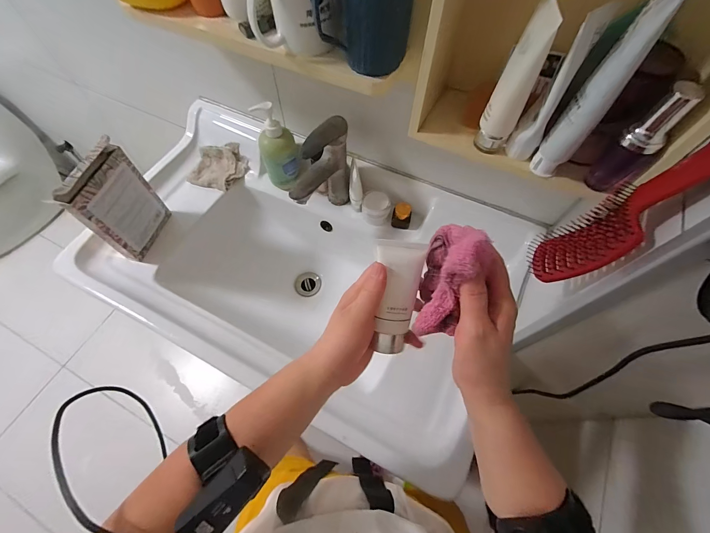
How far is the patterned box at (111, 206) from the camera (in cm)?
54.9
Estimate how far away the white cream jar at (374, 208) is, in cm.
63.6
